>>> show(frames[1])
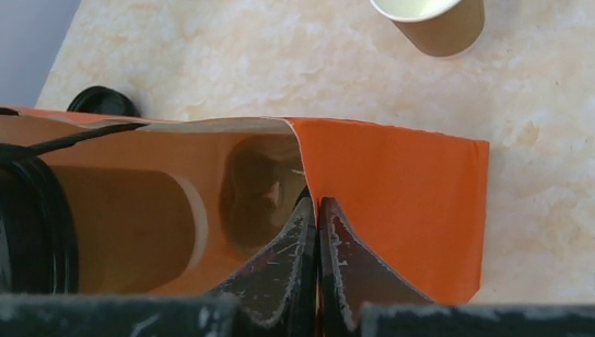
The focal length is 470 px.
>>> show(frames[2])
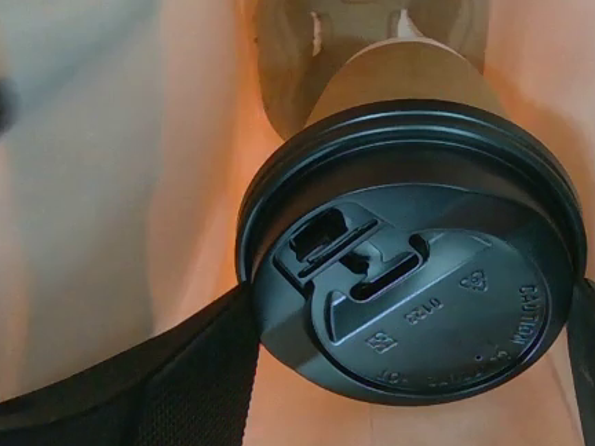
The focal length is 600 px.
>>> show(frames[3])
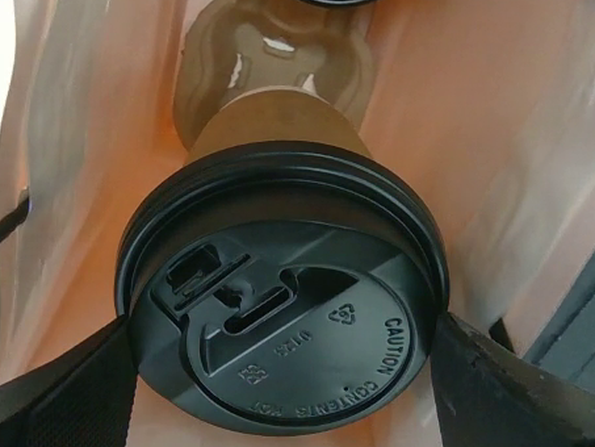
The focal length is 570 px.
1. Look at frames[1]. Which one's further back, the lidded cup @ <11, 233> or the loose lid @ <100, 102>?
I'd go with the loose lid.
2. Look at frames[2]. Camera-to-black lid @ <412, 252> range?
About 5.1 in.
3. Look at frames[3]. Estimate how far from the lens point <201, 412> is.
I'd say 6.0 in.
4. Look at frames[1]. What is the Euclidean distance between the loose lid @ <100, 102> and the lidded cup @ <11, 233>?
Close to 16.6 in.
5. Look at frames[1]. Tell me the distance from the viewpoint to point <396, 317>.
Roughly 1.3 in.
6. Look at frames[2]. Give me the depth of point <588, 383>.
Roughly 4.6 in.
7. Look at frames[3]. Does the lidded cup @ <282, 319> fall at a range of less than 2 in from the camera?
no
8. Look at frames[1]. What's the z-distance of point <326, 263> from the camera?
Approximately 3.8 in.
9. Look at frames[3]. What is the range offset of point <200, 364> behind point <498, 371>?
It's 1.7 in farther away.
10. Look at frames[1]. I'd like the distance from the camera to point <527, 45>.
The depth is 14.7 in.
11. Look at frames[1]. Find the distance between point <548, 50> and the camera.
Depth: 14.3 in.
